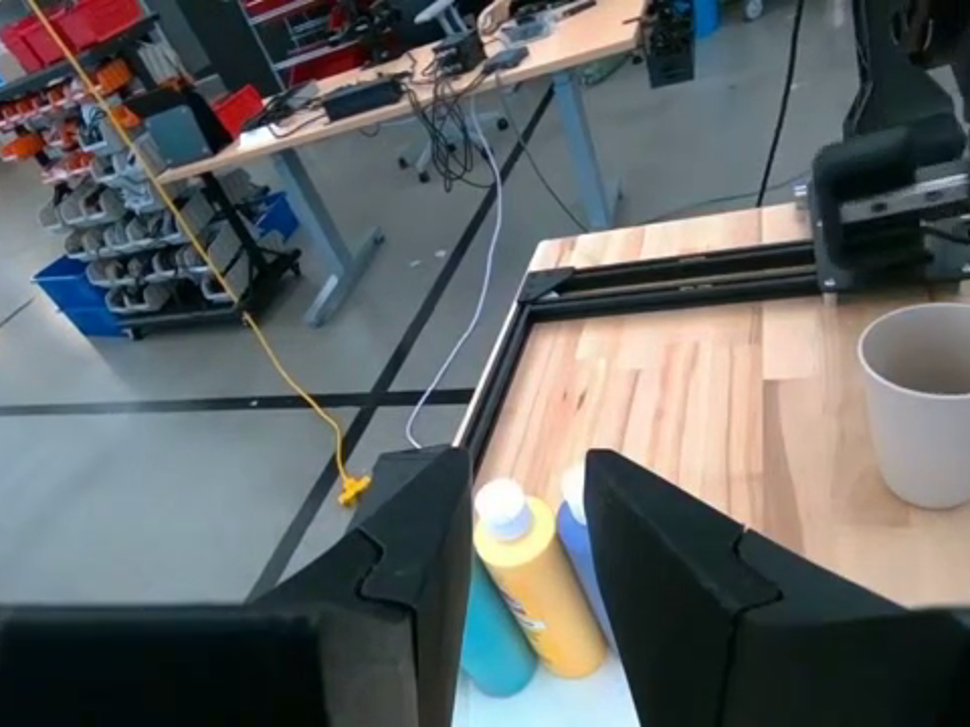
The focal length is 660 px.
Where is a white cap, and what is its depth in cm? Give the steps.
Pixel: (500, 497)
Endpoints: (491, 484), (518, 538)
Size in the image = sqrt((518 - 491)^2 + (538 - 484)^2) = 60 px
Actual size ≈ 3.2 cm
Distance from the camera = focal length * actual size / size in the image = 660 * 3.2 / 60 = 35.2 cm
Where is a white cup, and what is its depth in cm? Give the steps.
Pixel: (944, 354)
Endpoints: (893, 489), (965, 305)
Size in the image = sqrt((965 - 893)^2 + (489 - 305)^2) = 198 px
Actual size ≈ 12.9 cm
Distance from the camera = focal length * actual size / size in the image = 660 * 12.9 / 198 = 43.0 cm
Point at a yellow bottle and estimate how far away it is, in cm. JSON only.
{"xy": [518, 546], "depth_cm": 35.8}
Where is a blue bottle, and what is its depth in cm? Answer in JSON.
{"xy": [500, 663], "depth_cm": 41.3}
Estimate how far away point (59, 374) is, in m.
3.244
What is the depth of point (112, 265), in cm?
297.7
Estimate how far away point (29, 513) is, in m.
2.374
